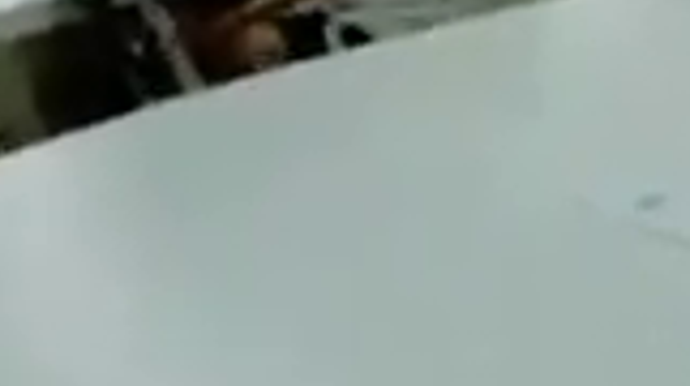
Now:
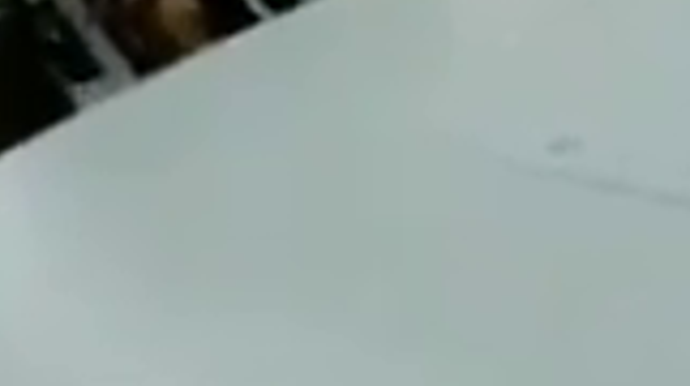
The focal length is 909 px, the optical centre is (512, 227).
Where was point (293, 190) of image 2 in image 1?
[358, 210]
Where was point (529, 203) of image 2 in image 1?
[610, 255]
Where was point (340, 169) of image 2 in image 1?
[411, 196]
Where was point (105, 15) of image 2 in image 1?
[191, 36]
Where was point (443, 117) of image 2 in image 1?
[526, 160]
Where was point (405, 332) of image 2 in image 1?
[460, 368]
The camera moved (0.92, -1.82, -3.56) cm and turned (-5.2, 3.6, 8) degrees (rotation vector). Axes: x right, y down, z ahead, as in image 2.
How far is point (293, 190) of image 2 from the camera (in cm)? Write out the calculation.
Same point in image 1: (358, 210)
Lens distortion: small
Corrected for the turn = (358, 210) rotated by (5.2, -3.6, -8) degrees = (291, 153)
Shift in y = 153 - 190 = -37 px
Pixels from centre = 153 - 227 = -74 px
Depth = (focal length × move down - pixels from centre × move ahead) / shift = (909 × (-1.82) - (-74) × (-3.56)) / (-37) = (-1654.38 - 263.44) / (-37) = -1917.82 / (-37) = 51.8 cm
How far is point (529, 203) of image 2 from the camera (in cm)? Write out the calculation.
Same point in image 1: (610, 255)
Lens distortion: small
Corrected for the turn = (610, 255) rotated by (5.2, -3.6, -8) degrees = (550, 163)
Shift in y = 163 - 203 = -40 px
Pixels from centre = 163 - 227 = -64 px
Depth = (focal length × move down - pixels from centre × move ahead) / shift = (909 × (-1.82) - (-64) × (-3.56)) / (-40) = (-1654.38 - 227.84) / (-40) = -1882.22 / (-40) = 47.1 cm
